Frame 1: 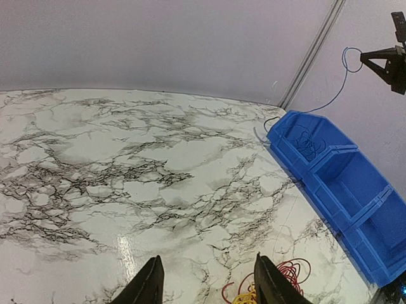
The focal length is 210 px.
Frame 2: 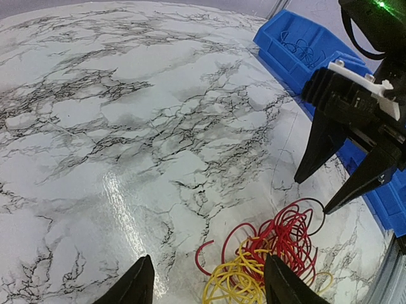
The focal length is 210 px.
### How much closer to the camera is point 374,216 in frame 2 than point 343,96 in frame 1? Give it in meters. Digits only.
0.394

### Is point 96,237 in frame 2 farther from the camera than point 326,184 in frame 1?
No.

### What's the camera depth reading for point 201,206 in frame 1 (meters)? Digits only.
0.336

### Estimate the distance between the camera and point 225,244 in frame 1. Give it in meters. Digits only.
0.296

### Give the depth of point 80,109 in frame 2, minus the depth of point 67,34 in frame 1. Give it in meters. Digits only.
-0.182

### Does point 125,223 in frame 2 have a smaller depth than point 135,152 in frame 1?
Yes.

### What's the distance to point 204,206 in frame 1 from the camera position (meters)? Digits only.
0.337

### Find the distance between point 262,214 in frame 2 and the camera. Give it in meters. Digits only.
0.209

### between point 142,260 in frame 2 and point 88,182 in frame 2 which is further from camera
point 88,182 in frame 2

